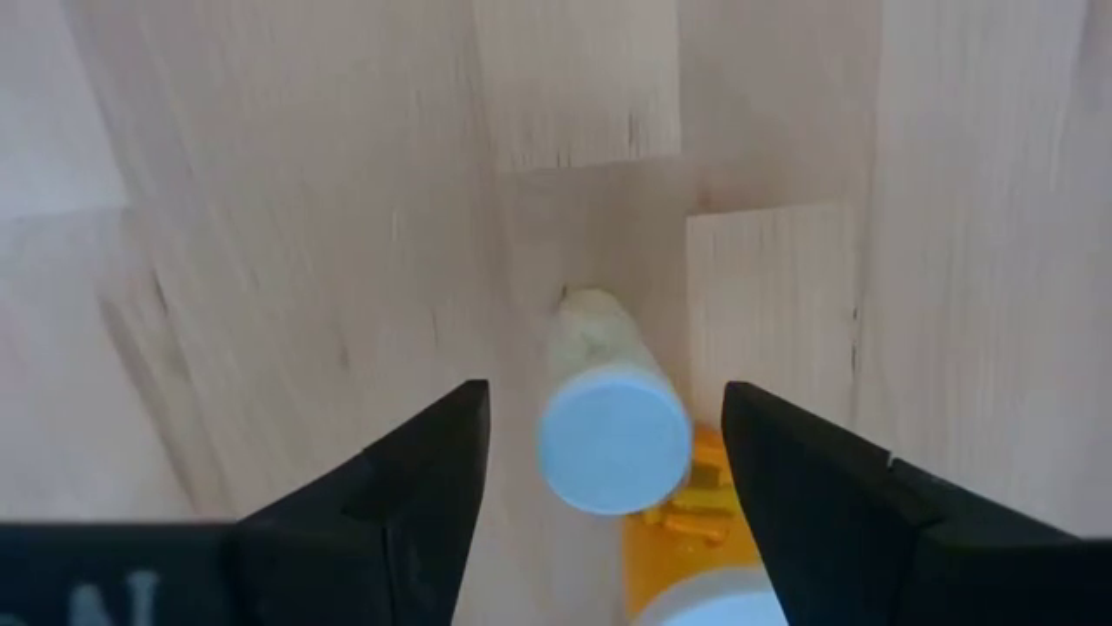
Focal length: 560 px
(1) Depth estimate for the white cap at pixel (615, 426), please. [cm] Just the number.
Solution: 9.1
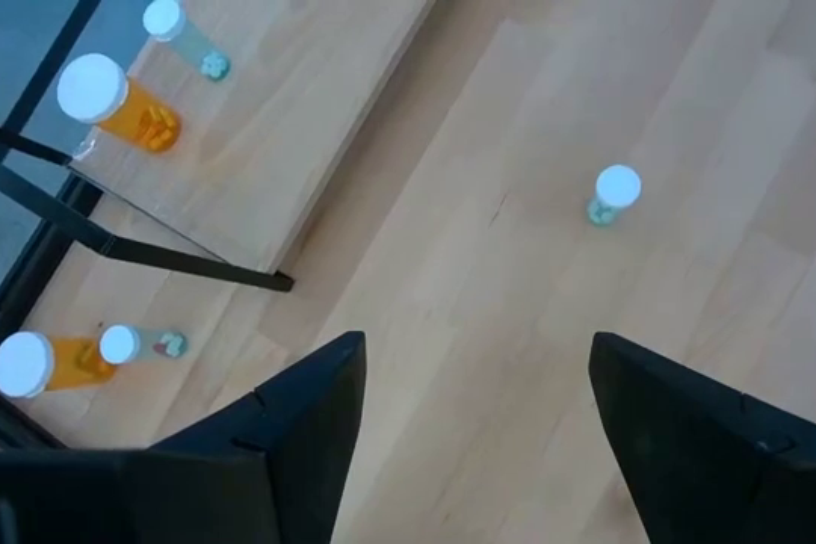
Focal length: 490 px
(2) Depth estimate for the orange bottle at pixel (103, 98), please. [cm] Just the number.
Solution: 31.1
